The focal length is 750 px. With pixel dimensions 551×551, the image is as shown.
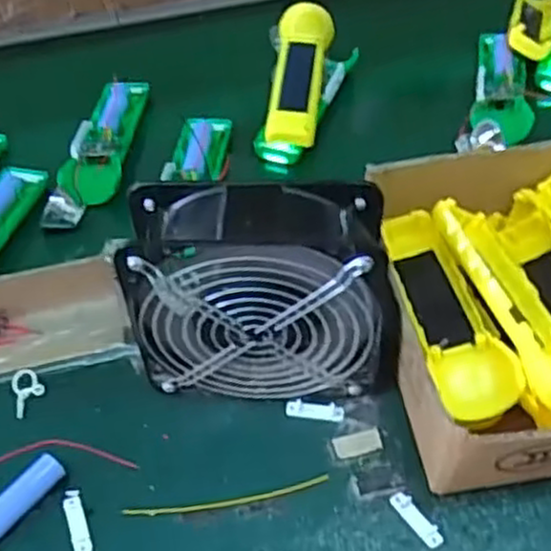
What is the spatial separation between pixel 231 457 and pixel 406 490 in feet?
0.365

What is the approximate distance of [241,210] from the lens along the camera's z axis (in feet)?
1.351

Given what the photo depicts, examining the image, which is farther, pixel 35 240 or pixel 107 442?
pixel 35 240

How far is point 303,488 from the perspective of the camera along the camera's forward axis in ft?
1.520

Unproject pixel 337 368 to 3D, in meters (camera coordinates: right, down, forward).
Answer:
(0.039, 0.058, 0.468)

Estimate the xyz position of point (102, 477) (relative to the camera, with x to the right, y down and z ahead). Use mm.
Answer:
(-110, 128, 471)

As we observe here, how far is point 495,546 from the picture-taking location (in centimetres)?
43.4

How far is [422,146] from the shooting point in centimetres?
101.7

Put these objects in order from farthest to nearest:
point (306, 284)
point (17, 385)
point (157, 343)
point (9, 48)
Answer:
1. point (9, 48)
2. point (17, 385)
3. point (157, 343)
4. point (306, 284)

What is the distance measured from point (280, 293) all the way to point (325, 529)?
14.6 centimetres

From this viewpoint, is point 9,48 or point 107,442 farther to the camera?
point 9,48

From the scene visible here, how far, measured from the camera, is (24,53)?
2.846 ft

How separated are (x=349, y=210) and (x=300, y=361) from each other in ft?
0.327

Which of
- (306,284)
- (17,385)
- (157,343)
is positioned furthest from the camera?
(17,385)

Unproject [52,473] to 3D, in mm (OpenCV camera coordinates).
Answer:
(-140, 125, 467)

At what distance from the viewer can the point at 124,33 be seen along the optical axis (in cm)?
87.3

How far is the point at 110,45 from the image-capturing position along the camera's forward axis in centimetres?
85.9

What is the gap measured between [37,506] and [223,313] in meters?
0.169

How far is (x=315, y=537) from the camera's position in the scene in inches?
17.42

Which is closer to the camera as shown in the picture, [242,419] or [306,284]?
[306,284]

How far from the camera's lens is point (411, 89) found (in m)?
0.999

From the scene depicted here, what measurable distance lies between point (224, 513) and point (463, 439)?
0.152 m

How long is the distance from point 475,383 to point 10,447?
29.9cm
